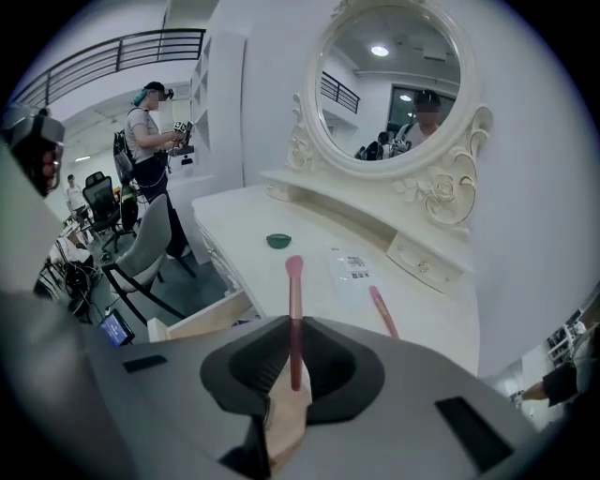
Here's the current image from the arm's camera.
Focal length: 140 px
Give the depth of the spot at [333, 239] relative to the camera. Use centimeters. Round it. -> 35 centimeters
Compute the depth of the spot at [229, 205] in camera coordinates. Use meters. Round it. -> 0.48 meters
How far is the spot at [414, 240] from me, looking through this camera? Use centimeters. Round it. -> 24 centimeters
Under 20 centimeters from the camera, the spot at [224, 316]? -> no
